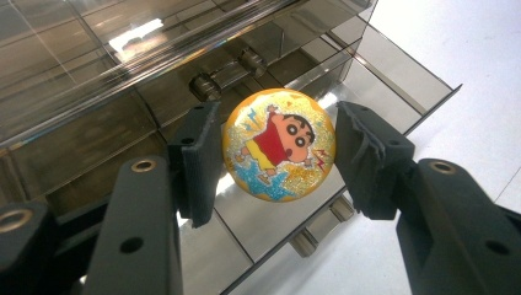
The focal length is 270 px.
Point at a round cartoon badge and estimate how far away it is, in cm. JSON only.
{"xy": [279, 144], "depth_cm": 9.2}
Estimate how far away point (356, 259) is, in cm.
16.0
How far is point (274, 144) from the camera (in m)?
0.092
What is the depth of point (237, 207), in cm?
17.4
